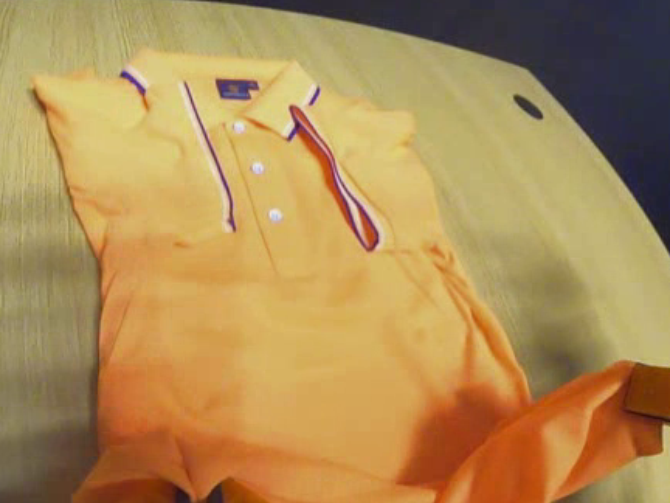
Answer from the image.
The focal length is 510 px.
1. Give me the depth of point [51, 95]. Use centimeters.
31.3
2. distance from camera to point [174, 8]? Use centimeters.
47.8
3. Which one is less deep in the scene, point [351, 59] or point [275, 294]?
point [275, 294]
